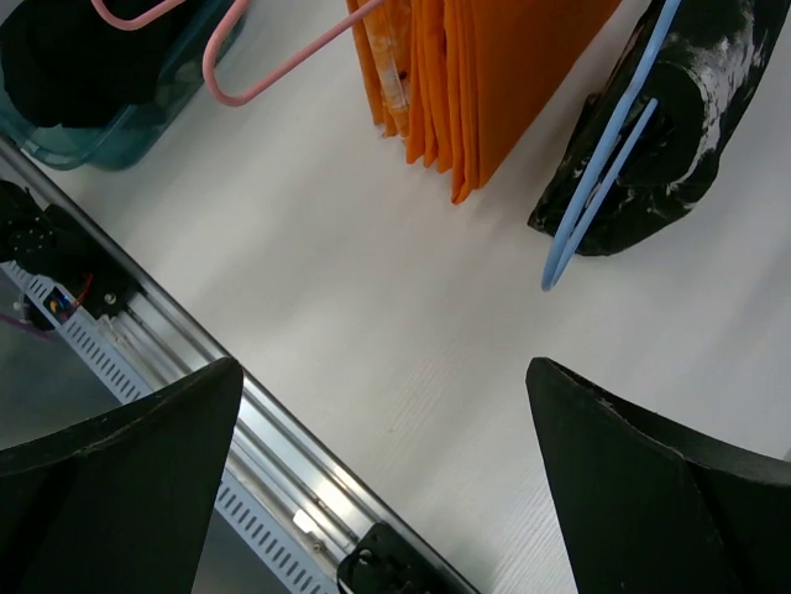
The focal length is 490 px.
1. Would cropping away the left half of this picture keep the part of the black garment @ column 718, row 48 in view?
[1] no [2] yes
2
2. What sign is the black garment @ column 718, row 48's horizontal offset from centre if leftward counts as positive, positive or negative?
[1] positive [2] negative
2
